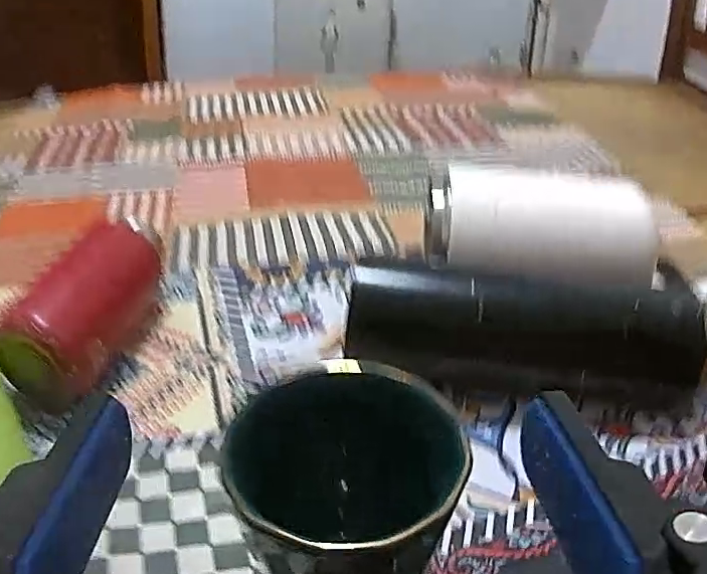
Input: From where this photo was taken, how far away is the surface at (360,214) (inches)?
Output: Somewhere near 33.2 inches.
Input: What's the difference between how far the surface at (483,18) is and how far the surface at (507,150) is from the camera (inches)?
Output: 43.1 inches.
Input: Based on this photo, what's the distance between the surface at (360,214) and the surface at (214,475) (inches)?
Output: Looks like 24.0 inches.
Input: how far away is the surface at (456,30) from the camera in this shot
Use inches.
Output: Approximately 84.9 inches.
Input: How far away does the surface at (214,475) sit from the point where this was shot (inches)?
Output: It's roughly 10.5 inches from the lens.
